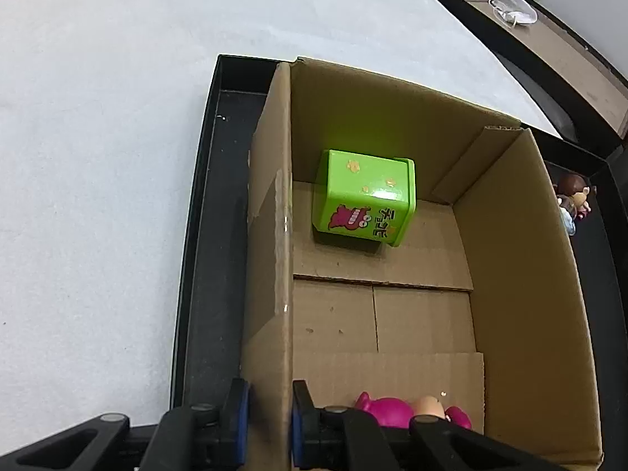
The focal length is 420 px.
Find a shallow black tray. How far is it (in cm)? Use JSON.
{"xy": [213, 269], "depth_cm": 24.2}
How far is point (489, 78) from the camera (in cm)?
38.6
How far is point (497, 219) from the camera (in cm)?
23.3
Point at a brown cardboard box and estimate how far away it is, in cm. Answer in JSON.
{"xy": [474, 312], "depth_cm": 25.1}
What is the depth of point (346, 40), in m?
0.360
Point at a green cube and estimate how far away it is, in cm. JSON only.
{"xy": [365, 196], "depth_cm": 21.1}
